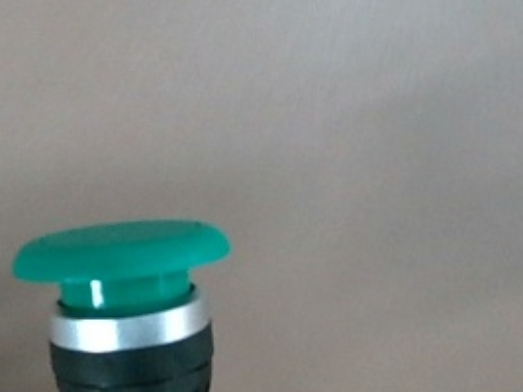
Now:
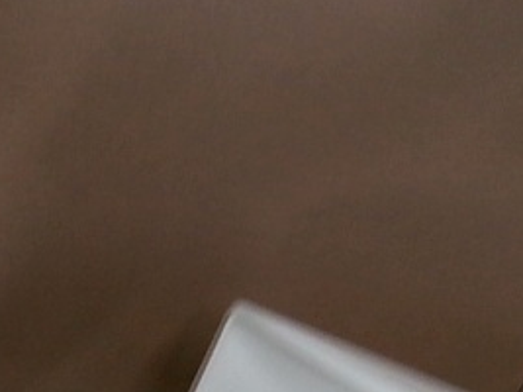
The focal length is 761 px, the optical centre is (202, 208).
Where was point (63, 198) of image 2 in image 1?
out of view
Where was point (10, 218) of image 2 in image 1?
out of view
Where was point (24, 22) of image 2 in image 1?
out of view
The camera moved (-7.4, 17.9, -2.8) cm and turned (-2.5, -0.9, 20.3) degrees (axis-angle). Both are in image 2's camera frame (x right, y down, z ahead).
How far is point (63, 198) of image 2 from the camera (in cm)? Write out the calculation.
Match in image 1: out of view, so can't triangulate
Depth by eye ≈ 33.4 cm
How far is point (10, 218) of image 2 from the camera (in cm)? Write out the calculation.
Match in image 1: out of view, so can't triangulate
Depth by eye ≈ 33.4 cm
